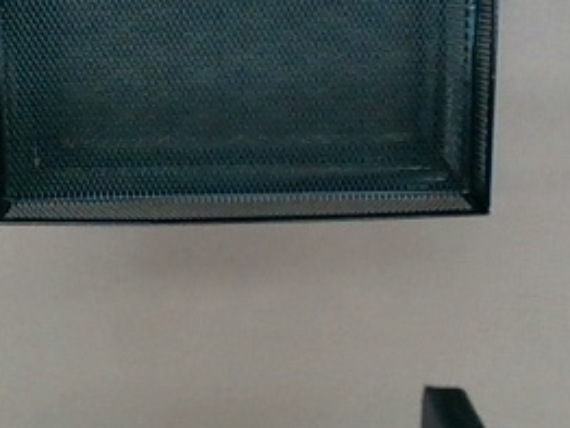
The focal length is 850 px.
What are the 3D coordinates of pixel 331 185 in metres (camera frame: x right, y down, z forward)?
(0.024, -0.015, 0.441)

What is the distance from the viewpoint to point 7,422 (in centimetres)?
60.7

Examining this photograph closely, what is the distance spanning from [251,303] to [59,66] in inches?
8.15

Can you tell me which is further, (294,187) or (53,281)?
(53,281)

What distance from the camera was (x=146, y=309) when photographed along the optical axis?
58.9 cm

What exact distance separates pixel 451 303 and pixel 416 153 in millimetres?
120

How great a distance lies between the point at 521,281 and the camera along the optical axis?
603mm

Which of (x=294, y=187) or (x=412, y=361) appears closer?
(x=294, y=187)

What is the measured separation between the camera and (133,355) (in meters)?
0.60

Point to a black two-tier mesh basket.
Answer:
(225, 5)

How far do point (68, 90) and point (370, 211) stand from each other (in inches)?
9.17

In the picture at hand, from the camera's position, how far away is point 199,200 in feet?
1.40

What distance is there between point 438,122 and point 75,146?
9.23 inches

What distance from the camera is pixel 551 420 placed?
0.64 meters

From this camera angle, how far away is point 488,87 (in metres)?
0.42

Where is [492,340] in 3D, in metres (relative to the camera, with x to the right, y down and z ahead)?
(0.144, 0.086, 0.614)

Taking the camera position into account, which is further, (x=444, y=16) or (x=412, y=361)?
(x=412, y=361)

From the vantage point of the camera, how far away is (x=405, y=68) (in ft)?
1.79
